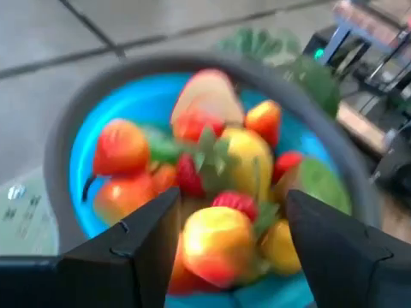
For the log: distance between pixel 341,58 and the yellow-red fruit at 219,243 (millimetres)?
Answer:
About 2382 millimetres.
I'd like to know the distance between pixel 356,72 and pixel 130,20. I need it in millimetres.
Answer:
Somewhere around 1976 millimetres.
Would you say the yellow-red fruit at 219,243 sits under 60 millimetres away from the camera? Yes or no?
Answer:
no
